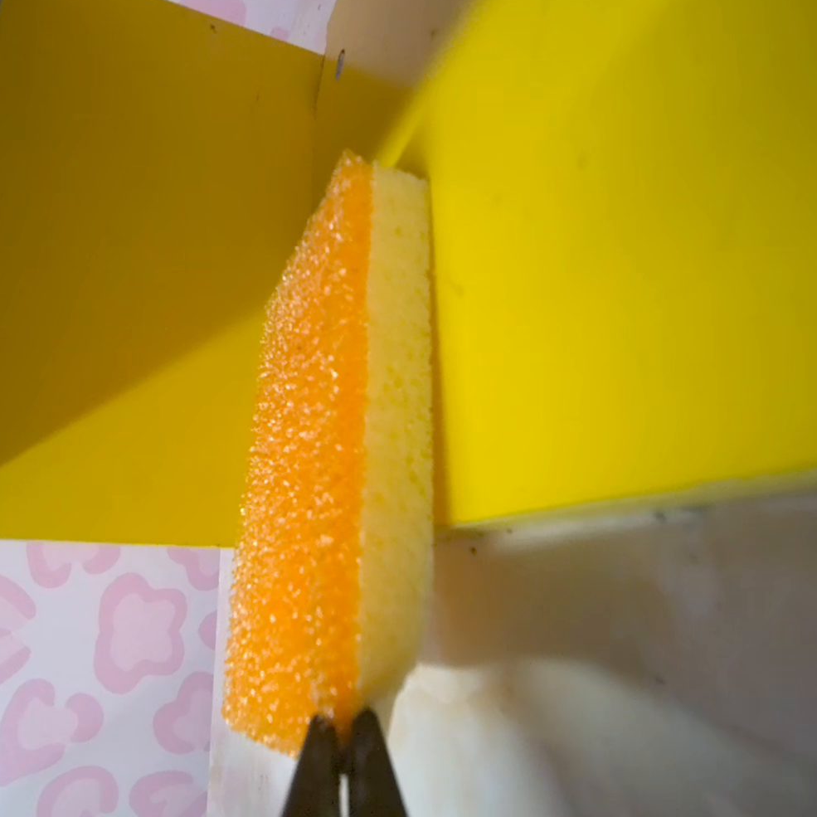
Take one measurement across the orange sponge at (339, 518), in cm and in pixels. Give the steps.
True span ≈ 10.1 cm
Opposite edges: (317, 713), (379, 167)
Span in pixels = sqrt((379 - 317)^2 + (713 - 167)^2) = 550 px
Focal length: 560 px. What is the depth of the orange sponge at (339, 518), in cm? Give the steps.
Depth = focal length * true span / span in pixels = 560 * 10.1 / 550 = 10.3 cm
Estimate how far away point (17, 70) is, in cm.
19.5
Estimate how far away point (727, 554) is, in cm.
6.9
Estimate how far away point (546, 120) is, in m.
0.09
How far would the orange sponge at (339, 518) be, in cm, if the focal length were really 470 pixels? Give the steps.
Depth = focal length * true span / span in pixels = 470 * 10.1 / 550 = 8.6 cm
